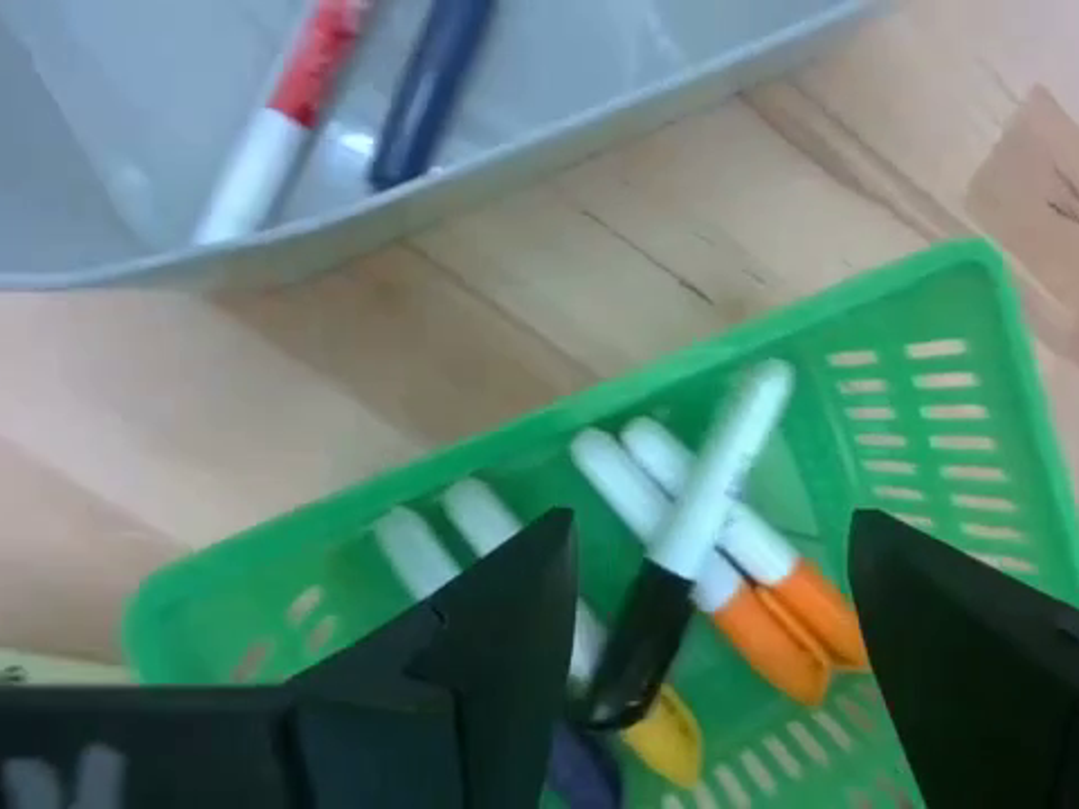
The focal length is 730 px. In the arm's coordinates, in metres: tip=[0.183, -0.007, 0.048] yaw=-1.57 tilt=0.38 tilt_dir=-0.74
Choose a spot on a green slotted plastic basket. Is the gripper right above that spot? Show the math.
Green slotted plastic basket: at (916, 437)
Spot straight below the gripper: (632, 471)
Offset right in the picture ≈ 0.063 m
Offset up in the picture ≈ 0.007 m
Picture right, in the arm's axes = (cos(yaw), sin(yaw)) = (cos(-1.57), sin(-1.57)) = (0.001, -1.000)
Picture up, in the arm's axes = (-sin(yaw), cos(yaw)) = (1.000, 0.001)
Move = offset right × picture right + offset up × picture up = 0.063 × (0.001, -1.000) + 0.007 × (1.000, 0.001) = (0.007, -0.063) m
Goal = tip + move = (0.183, -0.007) + (0.007, -0.063) = (0.190, -0.070) m
Distance to move = √(0.007² + (-0.063)²) = 0.063 m
Lined up (within 0.02 m)? 0.063 ≥ 0.02, so no
